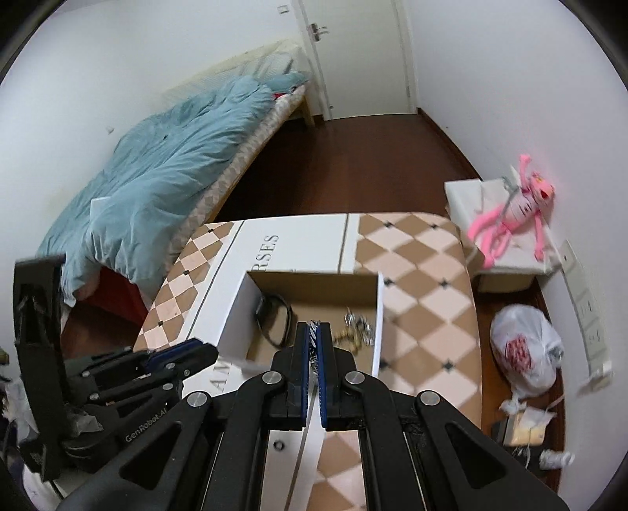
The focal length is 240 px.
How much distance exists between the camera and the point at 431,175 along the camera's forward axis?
1200 millimetres

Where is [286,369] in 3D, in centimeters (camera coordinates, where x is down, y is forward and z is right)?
(3.8, 8.4, -1.0)

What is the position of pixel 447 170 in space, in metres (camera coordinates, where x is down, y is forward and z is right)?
(-0.582, 1.206, 0.811)

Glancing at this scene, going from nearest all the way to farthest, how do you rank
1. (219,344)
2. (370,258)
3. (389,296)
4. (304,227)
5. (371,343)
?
1. (219,344)
2. (371,343)
3. (389,296)
4. (370,258)
5. (304,227)

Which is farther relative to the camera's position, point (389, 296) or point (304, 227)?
point (304, 227)

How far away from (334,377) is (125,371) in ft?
0.543

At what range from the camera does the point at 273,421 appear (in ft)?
0.207

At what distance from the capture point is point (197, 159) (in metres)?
0.614

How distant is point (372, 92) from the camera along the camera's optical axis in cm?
177.7

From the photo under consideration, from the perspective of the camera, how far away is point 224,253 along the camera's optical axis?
0.456 m

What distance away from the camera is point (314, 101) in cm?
193.3

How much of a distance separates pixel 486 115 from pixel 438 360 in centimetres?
113.8

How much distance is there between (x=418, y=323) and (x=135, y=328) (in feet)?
4.075

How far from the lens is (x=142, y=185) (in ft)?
1.570

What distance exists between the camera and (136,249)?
42.6cm

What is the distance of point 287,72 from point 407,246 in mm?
2053

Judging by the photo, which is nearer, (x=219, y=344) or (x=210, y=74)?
(x=219, y=344)

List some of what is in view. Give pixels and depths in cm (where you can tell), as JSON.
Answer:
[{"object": "box", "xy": [232, 315], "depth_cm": 28.3}, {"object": "pink plush toy", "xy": [518, 212]}, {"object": "chain", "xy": [313, 332]}, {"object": "plastic bag", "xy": [526, 346]}]
